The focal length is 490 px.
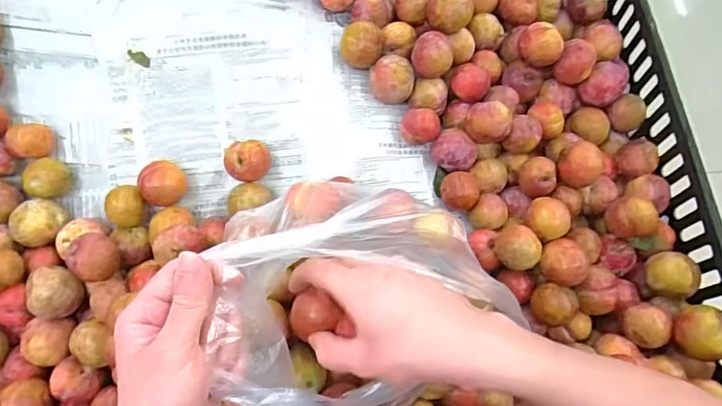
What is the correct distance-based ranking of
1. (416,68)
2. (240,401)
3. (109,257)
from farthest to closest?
(416,68)
(109,257)
(240,401)

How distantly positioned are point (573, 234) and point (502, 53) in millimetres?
228

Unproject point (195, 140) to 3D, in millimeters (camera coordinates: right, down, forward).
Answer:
(-173, -65, 508)

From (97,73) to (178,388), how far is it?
37.4 centimetres

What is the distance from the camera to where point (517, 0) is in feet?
1.84

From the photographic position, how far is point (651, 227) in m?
0.48

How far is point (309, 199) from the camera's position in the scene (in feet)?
1.32

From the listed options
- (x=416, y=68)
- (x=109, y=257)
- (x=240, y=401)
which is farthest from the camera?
(x=416, y=68)

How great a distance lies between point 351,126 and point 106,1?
279 mm

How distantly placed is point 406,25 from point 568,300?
0.33 m

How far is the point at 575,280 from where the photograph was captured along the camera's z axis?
45.8 cm

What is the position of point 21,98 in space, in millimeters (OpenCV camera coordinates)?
(-356, -109, 510)

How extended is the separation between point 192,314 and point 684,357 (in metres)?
0.43

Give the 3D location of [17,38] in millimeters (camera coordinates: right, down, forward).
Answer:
(-356, -171, 504)

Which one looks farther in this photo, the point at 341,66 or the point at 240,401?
the point at 341,66

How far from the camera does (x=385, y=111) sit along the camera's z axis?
1.745 ft

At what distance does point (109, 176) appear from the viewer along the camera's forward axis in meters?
0.52

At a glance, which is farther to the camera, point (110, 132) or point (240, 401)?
point (110, 132)

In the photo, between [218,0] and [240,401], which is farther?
[218,0]

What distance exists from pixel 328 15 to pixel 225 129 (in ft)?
0.58

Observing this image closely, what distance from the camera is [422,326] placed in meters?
0.30

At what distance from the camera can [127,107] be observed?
1.656 feet

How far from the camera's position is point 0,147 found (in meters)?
0.48
